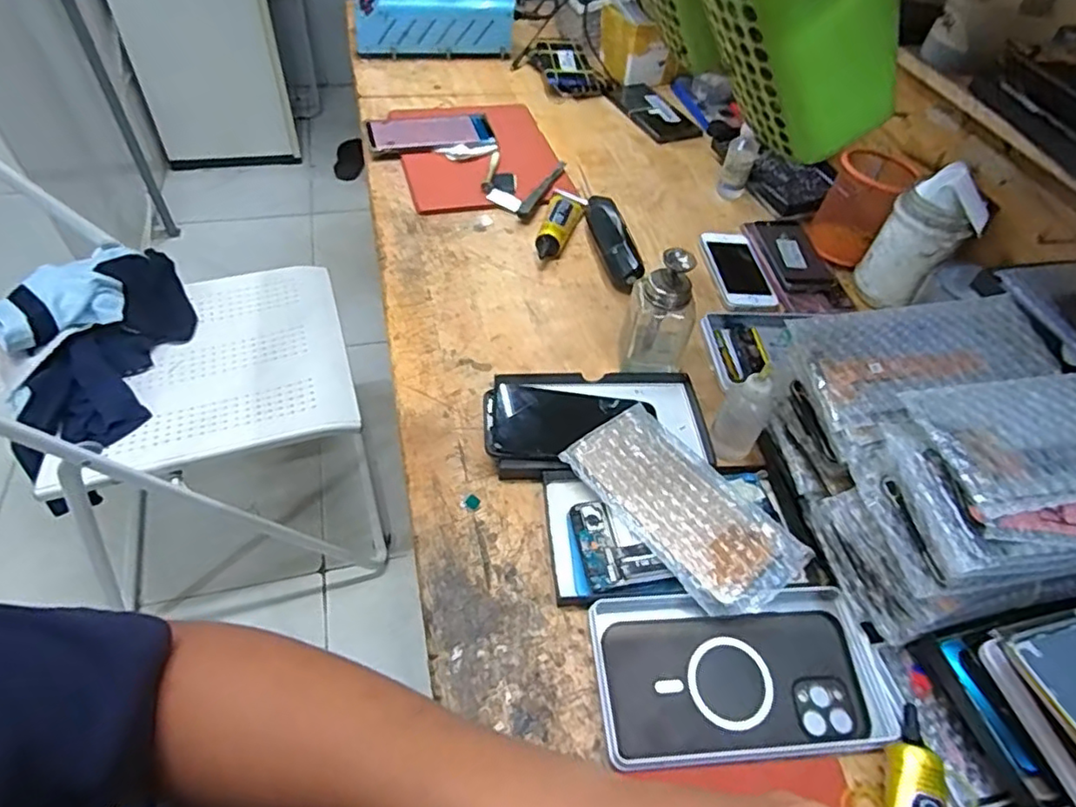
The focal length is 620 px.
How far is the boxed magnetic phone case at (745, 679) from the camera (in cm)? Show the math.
Opposite edges: (597, 689), (883, 665)
Actual span ≈ 18.8 cm
Span in pixels = √((883 - 597)² + (689 - 665)²) = 287 px
Distance = focal length × actual span / span in pixels = 620 × 18.8 / 287 = 40.6 cm
